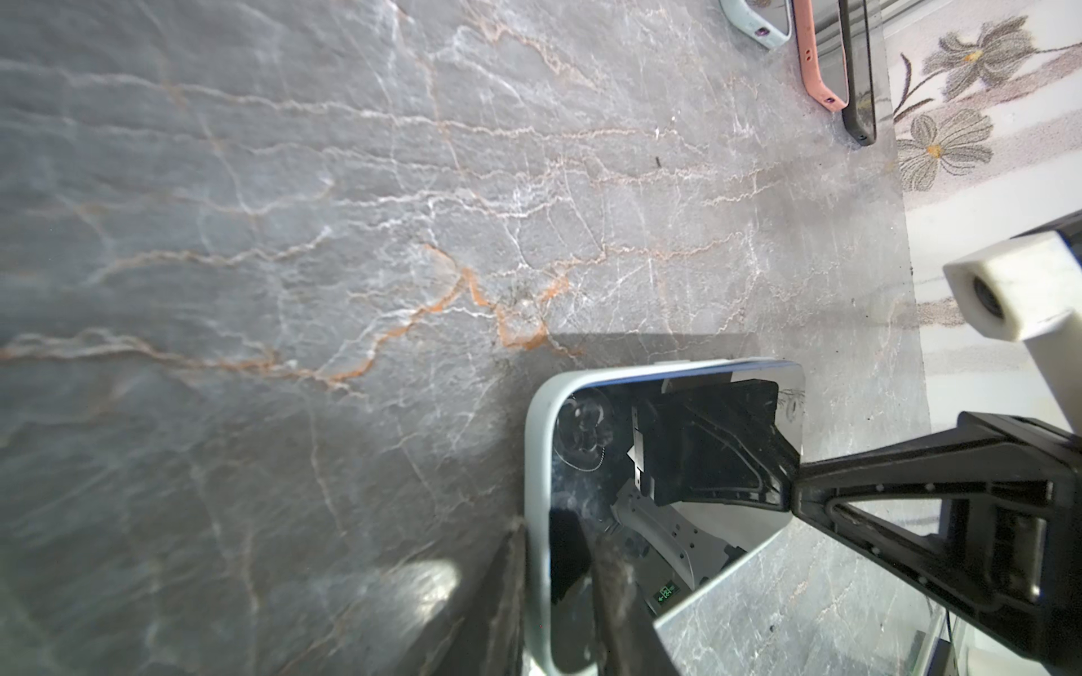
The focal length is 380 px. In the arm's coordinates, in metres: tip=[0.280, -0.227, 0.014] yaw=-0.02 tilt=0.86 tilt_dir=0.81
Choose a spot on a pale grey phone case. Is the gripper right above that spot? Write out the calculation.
Pale grey phone case: pixel (536, 468)
Spot straight below the gripper: (550, 551)
Gap right in the picture ≈ -0.005 m
Gap up in the picture ≈ 0.020 m
Picture right, in the arm's axes = (cos(yaw), sin(yaw)) = (cos(-0.02), sin(-0.02)) = (1.000, -0.020)
Picture up, in the arm's axes = (-sin(yaw), cos(yaw)) = (0.020, 1.000)
Move = gap right × picture right + gap up × picture up = -0.005 × (1.000, -0.020) + 0.020 × (0.020, 1.000) = (-0.005, 0.020) m
Target = tip + move = (0.280, -0.227) + (-0.005, 0.020) = (0.275, -0.207) m
Distance to move = √((-0.005)² + 0.020²) = 0.021 m
Lined up (within 0.02 m)? 0.021 ≥ 0.02, so no
